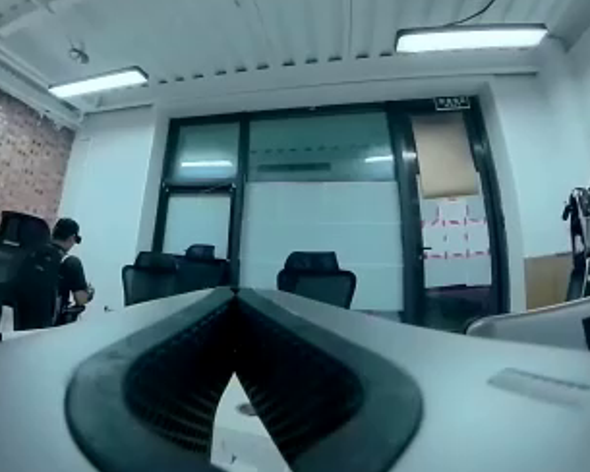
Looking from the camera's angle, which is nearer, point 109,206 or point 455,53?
point 455,53

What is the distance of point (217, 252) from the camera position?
293.8 centimetres

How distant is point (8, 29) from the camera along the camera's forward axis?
1.260 m

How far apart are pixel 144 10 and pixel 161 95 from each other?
1164 millimetres

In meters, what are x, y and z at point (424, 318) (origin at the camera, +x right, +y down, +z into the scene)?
(1.167, 0.769, 2.704)

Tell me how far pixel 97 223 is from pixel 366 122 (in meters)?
3.111

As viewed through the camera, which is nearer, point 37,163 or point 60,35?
point 60,35

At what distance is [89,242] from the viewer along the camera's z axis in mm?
2749

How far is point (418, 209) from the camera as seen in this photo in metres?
2.760

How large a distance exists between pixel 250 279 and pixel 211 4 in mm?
2489

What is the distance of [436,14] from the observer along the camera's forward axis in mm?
1867

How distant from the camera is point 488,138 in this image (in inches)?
104.26

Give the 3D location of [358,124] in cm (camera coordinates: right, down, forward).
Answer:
(69.8, -112.0, 290.4)

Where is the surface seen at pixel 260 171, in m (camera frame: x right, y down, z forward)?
(-0.353, -0.668, 2.979)

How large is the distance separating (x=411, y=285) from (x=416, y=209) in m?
0.685

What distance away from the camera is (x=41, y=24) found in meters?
1.479

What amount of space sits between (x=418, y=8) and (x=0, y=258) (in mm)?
3243

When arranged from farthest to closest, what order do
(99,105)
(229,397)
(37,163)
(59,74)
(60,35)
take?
(99,105) → (37,163) → (59,74) → (60,35) → (229,397)

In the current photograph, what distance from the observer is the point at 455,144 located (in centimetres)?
274.8

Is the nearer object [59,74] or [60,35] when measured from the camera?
[60,35]

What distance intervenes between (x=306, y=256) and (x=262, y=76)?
1.851 metres

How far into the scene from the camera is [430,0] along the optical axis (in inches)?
67.85

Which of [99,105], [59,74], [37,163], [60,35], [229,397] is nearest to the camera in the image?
[229,397]
